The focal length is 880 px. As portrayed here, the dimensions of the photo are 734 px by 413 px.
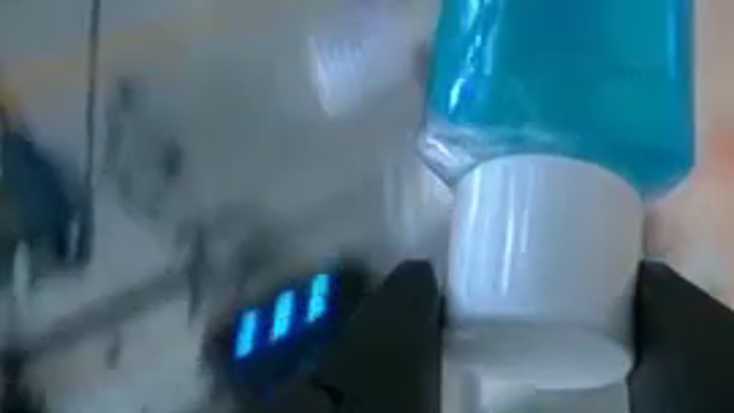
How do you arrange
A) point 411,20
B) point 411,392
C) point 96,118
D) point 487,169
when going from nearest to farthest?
1. point 411,392
2. point 487,169
3. point 411,20
4. point 96,118

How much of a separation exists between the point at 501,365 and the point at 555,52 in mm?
36

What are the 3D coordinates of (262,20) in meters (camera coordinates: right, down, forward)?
(-0.280, -0.510, 2.412)

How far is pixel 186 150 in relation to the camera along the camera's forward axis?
3.298 meters

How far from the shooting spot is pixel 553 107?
9.7cm

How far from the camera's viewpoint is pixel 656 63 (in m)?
0.098

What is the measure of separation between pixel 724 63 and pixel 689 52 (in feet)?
0.767

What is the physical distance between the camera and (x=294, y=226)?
9.031 ft

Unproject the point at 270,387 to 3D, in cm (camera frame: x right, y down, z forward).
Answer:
(-23.6, 45.3, 230.4)

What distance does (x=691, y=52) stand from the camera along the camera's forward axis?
4.08 inches

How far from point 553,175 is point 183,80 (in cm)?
306.1

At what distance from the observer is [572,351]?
9.4 cm

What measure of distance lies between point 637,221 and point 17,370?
10.606 ft

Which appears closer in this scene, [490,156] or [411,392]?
[411,392]

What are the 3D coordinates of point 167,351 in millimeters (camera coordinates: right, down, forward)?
(-721, 526, 3364)

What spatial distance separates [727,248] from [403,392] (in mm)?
311

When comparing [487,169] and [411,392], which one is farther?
[487,169]

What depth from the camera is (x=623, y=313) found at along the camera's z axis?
3.71 inches

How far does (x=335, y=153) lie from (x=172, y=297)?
4.457 feet

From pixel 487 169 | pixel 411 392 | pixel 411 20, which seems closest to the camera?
pixel 411 392

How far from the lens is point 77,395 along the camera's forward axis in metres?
3.221

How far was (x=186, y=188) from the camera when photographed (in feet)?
11.344
